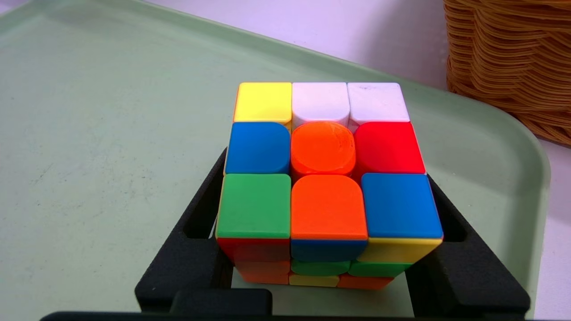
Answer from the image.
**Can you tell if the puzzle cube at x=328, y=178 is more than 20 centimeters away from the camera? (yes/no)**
no

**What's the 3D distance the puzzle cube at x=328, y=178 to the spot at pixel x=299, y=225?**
1.5 centimeters

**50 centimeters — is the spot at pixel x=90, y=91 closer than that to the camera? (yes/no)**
yes

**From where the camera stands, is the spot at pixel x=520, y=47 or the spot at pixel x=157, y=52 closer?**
the spot at pixel x=520, y=47

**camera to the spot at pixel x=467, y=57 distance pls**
13.5 centimeters

